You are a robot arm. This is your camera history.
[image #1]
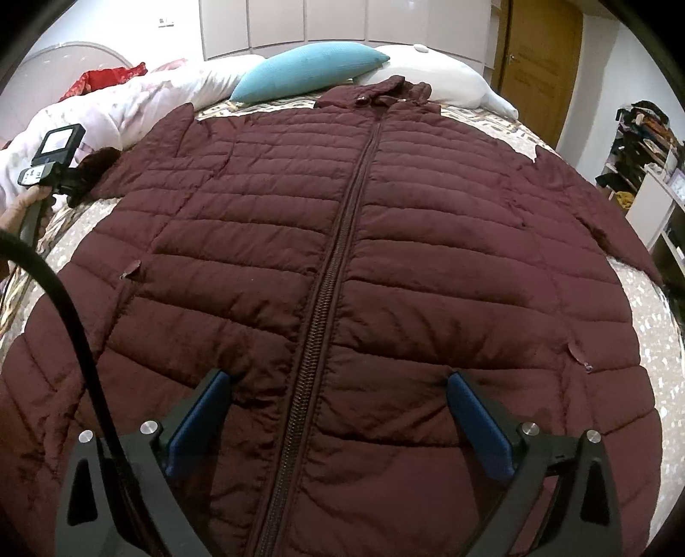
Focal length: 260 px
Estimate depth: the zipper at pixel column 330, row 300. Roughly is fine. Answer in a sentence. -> It's 124 mm away.
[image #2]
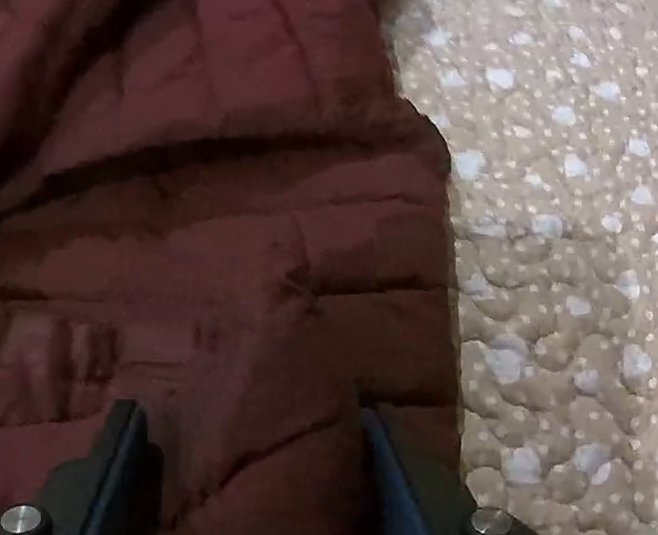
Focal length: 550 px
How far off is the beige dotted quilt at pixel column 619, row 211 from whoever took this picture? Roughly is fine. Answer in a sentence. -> Its depth is about 206 mm.
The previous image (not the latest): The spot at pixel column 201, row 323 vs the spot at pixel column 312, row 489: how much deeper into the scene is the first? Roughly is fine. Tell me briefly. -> By about 41 mm.
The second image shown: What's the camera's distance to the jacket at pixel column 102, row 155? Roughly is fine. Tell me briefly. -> Depth: 192 mm.
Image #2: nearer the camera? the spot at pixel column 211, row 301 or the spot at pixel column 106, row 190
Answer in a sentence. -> The spot at pixel column 211, row 301 is in front.
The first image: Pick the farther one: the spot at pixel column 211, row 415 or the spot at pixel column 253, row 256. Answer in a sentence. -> It's the spot at pixel column 253, row 256.
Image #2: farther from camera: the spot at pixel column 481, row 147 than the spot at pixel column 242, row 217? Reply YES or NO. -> YES
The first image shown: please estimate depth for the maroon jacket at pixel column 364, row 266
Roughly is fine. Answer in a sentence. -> I'd estimate 138 mm.
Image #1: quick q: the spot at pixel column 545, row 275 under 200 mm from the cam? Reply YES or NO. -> YES
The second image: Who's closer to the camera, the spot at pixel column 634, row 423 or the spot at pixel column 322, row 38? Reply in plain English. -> The spot at pixel column 634, row 423, by the look of it.
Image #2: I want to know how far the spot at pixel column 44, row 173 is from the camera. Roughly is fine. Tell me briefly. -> Roughly 196 mm from the viewpoint.
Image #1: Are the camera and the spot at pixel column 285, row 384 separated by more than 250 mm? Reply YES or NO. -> NO
